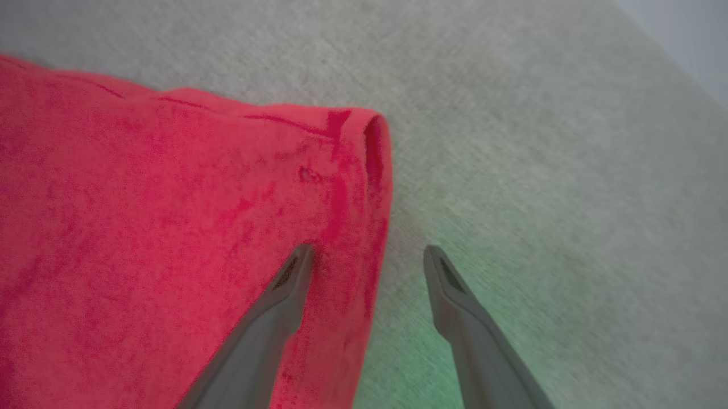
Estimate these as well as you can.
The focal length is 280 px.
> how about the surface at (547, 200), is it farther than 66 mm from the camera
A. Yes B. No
A.
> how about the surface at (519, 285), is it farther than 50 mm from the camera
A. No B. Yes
B.
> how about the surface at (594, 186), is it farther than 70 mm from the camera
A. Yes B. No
A.
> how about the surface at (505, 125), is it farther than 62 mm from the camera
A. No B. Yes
B.
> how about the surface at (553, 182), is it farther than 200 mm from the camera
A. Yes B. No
B.
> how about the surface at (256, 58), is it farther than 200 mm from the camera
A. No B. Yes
A.
